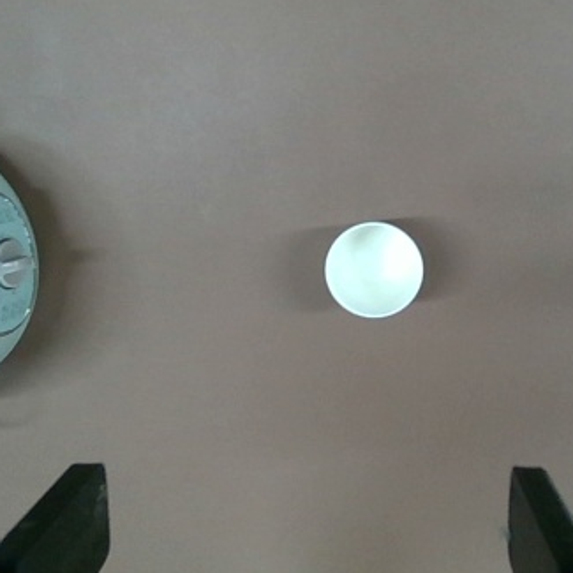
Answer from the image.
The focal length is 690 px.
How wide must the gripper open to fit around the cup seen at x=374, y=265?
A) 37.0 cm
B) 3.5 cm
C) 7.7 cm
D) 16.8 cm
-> C
